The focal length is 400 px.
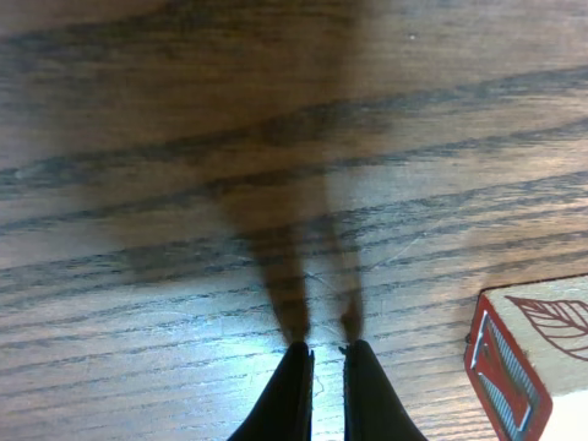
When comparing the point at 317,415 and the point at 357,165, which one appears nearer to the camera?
the point at 357,165

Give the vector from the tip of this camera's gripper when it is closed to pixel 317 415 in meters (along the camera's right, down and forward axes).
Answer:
(0.001, 0.023, 0.020)

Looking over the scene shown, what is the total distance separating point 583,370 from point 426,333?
35mm

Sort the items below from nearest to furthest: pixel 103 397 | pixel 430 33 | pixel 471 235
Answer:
pixel 430 33, pixel 471 235, pixel 103 397

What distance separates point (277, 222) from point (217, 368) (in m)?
0.045

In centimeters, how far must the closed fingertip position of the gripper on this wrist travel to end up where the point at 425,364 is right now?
3.2

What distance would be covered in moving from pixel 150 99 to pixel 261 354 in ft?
0.208

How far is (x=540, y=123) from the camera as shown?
0.223 feet

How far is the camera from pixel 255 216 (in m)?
0.075

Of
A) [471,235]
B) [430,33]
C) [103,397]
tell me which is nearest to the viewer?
[430,33]

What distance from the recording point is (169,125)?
6.4cm

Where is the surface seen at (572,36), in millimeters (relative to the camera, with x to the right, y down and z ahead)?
(45, -30, 60)

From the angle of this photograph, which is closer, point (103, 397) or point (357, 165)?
point (357, 165)

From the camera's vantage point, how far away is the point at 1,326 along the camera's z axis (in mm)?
86

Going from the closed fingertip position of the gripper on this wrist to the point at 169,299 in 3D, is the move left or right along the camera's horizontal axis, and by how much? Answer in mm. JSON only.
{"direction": "left", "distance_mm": 32}

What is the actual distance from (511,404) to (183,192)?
8.0 centimetres

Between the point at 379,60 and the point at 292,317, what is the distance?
0.189 feet

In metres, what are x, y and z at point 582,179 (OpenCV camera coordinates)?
(0.058, -0.008, 0.075)

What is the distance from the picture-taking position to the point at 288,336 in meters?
0.094

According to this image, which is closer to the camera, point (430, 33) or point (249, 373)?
point (430, 33)

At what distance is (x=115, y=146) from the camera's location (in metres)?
0.066

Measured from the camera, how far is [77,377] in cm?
9.6

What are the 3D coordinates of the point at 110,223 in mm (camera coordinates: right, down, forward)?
(-33, 1, 74)

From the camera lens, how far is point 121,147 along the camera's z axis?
0.066 metres

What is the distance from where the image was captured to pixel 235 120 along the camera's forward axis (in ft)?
0.212

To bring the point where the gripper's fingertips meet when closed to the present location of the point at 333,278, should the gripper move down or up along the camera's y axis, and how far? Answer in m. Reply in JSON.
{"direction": "up", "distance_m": 0.022}

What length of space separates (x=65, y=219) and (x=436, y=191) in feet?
0.222
